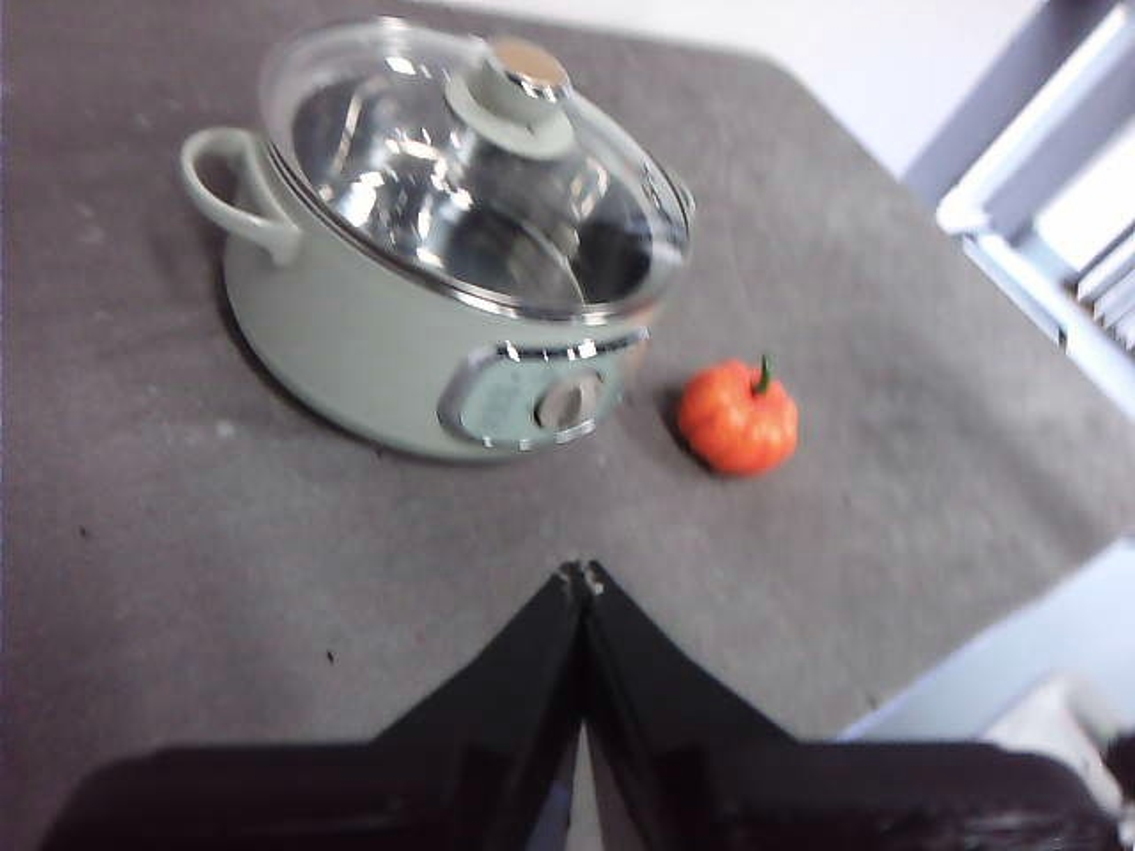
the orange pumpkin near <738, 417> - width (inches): 3.2
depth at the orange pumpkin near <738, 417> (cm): 52.9
